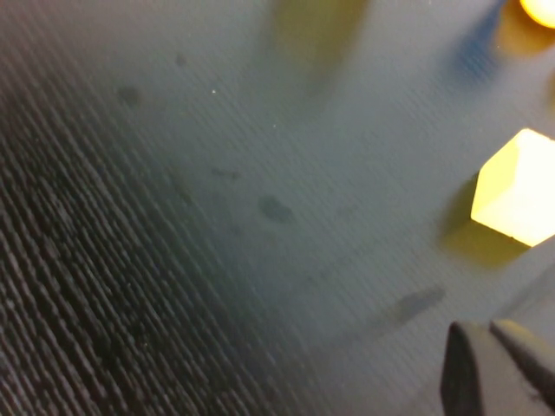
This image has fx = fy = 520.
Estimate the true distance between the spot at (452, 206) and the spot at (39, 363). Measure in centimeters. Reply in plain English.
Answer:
The spot at (39, 363) lies at a distance from the spot at (452, 206) of about 20.4 centimetres.
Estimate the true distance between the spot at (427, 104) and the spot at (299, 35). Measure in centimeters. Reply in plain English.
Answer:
The spot at (299, 35) lies at a distance from the spot at (427, 104) of about 8.4 centimetres.
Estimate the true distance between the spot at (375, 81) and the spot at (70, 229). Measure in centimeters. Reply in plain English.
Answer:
The spot at (70, 229) lies at a distance from the spot at (375, 81) of about 18.6 centimetres.
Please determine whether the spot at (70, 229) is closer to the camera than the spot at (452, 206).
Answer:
Yes
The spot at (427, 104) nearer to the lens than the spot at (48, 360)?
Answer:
No
